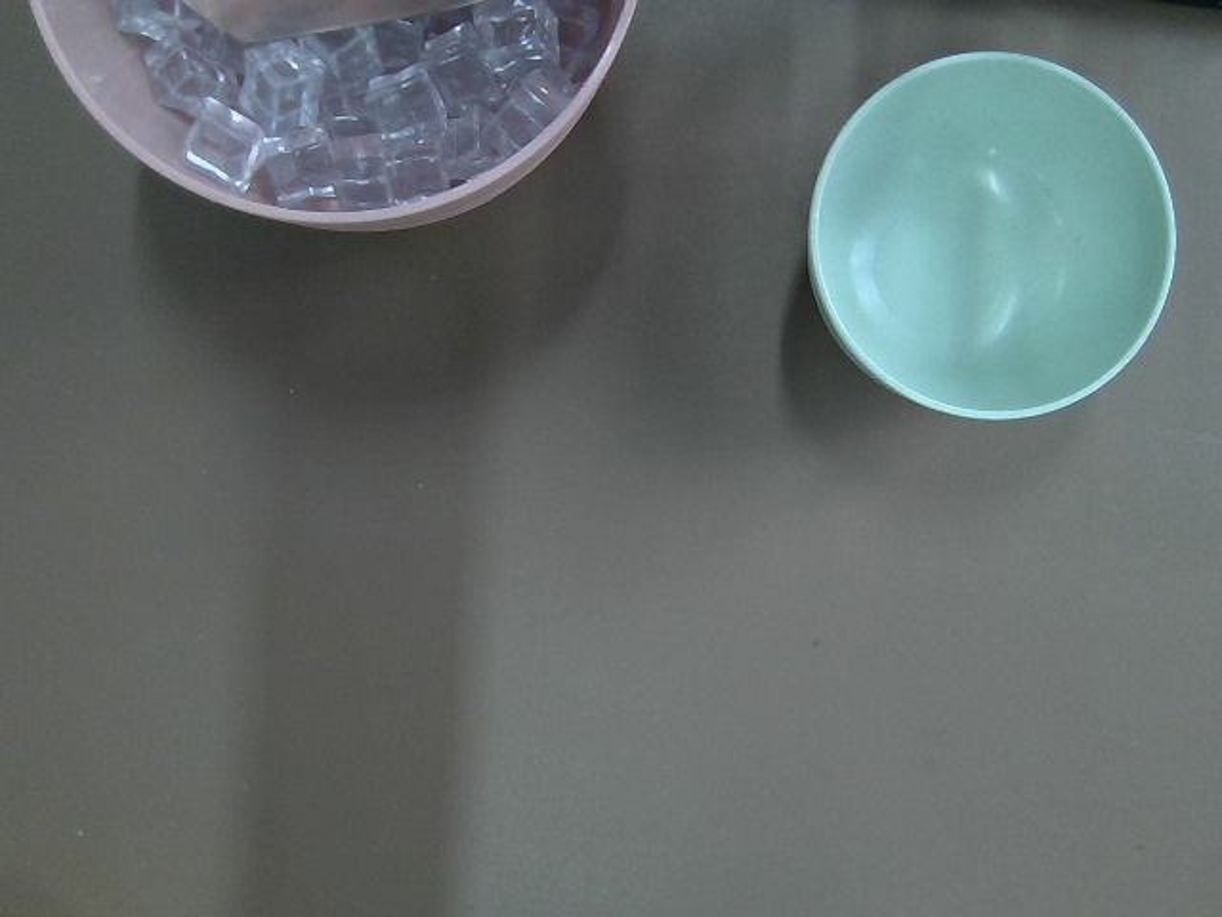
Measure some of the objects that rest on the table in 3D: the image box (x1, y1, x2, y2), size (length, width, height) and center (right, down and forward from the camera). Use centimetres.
mint green bowl: [810, 52, 1176, 418], [13.3, 12.6, 5.5], [14.2, -8.3, 35.0] cm

